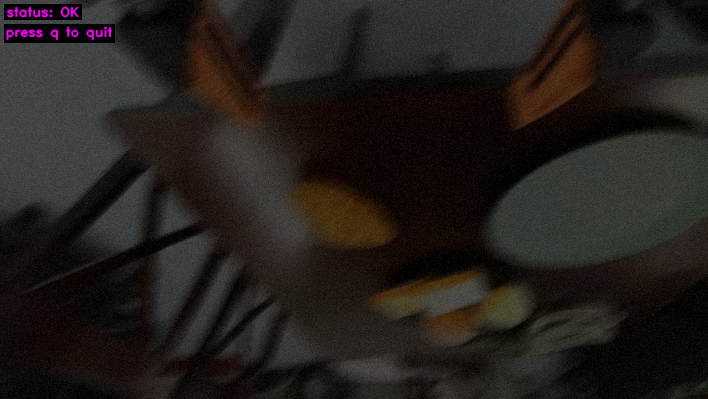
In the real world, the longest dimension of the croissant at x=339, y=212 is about 13 cm.
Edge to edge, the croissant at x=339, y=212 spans 7 cm.
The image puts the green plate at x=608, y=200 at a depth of 37 cm.
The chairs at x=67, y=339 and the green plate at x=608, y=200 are 81 cm apart.
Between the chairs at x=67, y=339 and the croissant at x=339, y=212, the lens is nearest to the croissant.
